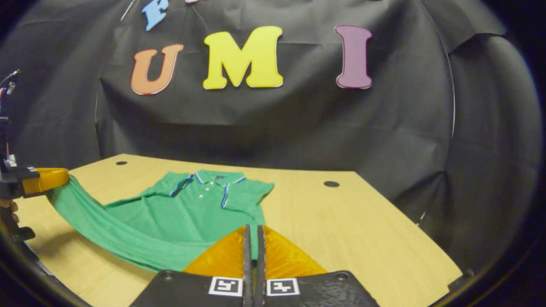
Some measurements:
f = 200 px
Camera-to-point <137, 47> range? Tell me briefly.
Estimated at 67.3cm.

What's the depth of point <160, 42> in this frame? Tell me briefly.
Approximately 67.6cm.

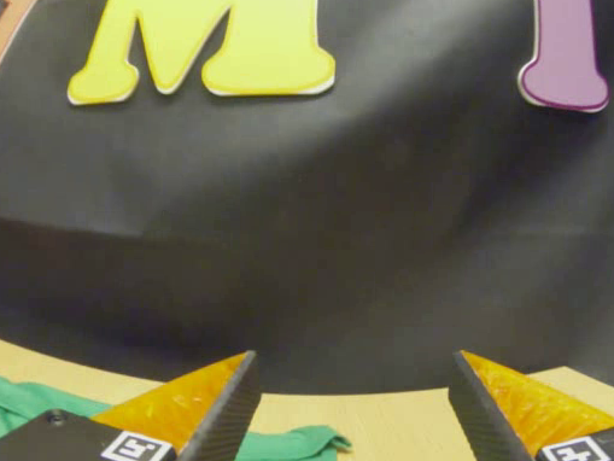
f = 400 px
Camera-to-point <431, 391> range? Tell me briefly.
Estimated at 39.2cm.

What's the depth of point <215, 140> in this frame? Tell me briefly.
Approximately 38.4cm.

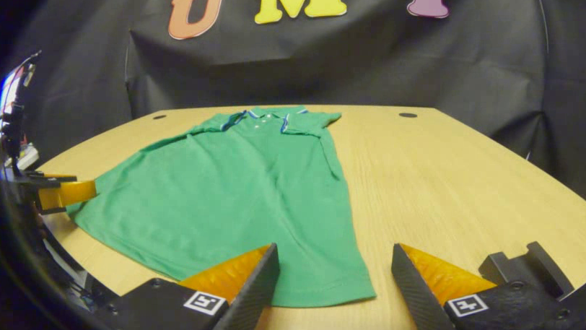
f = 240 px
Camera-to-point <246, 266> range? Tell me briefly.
Estimated at 12.4cm.

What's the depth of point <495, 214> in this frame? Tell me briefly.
Approximately 17.4cm.

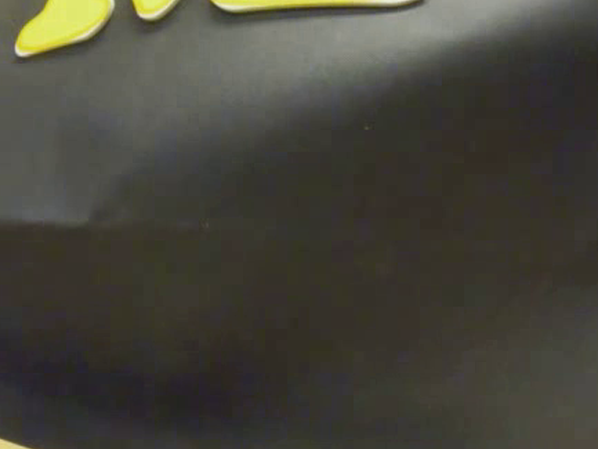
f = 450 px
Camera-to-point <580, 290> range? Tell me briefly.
Estimated at 22.5cm.

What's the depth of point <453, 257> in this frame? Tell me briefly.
Approximately 23.8cm.

